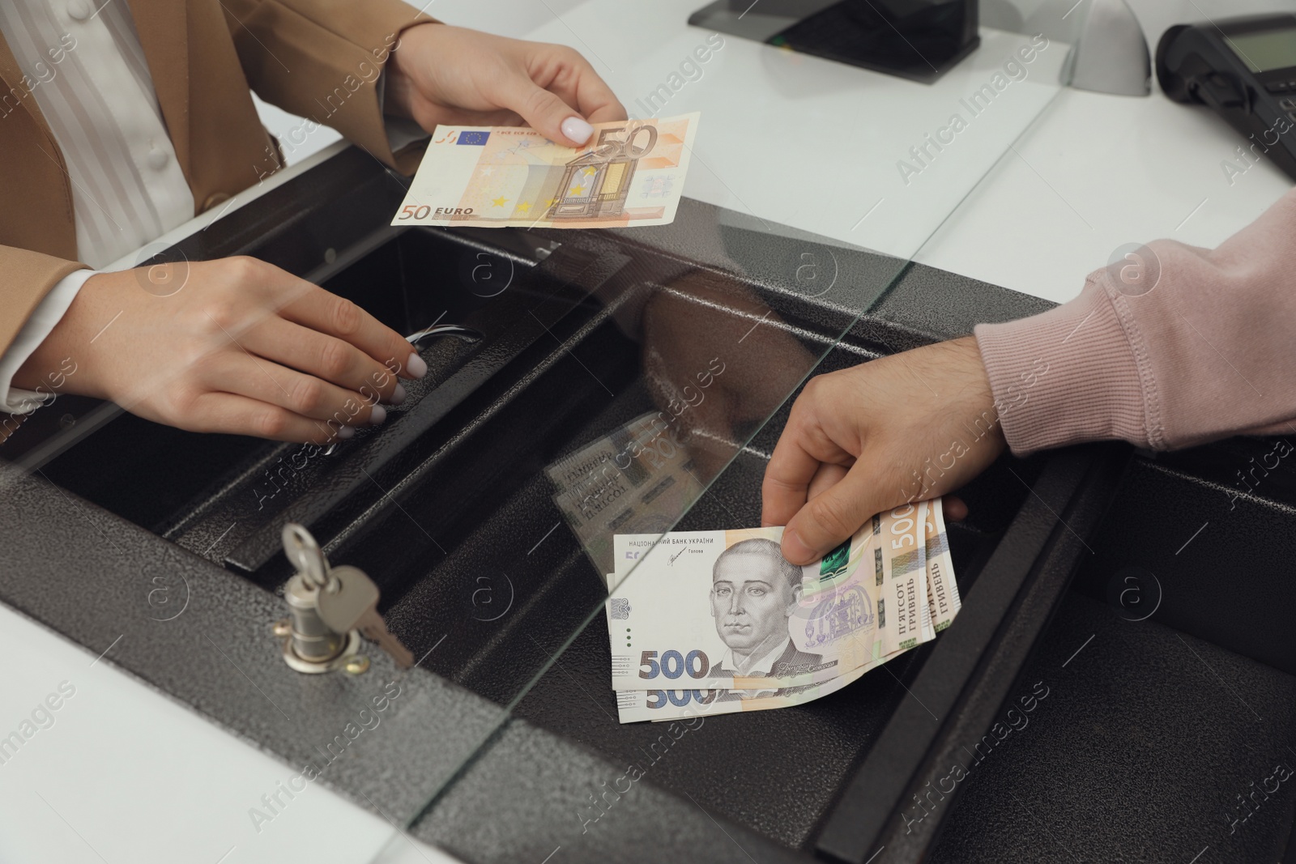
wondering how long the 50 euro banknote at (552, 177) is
Estimated 14.6 cm.
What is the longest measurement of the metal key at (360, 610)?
About 4.3 cm, I think.
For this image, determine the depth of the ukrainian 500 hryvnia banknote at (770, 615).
54.8 cm from the camera.
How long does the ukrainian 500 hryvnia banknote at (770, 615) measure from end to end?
Roughly 14.9 cm at its longest.
